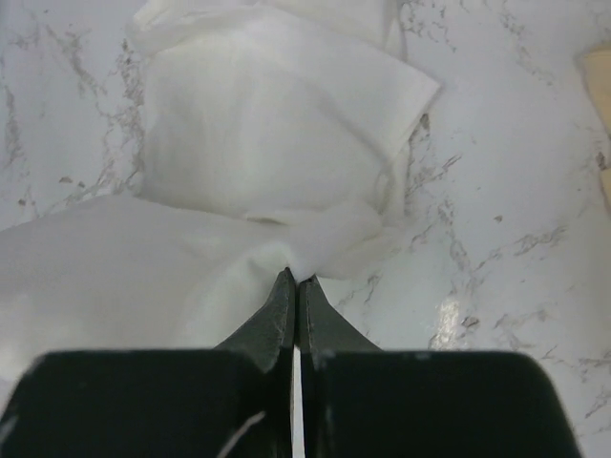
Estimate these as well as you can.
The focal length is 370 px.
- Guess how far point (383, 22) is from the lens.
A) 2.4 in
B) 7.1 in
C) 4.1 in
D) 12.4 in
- D
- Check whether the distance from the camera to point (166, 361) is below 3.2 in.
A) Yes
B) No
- A
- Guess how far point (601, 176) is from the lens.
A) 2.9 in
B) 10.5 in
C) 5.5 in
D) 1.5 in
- B
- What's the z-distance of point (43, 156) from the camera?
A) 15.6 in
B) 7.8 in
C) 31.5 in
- A
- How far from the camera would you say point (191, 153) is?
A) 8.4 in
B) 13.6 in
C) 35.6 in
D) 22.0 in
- B
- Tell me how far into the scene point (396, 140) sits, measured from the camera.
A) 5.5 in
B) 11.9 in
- B
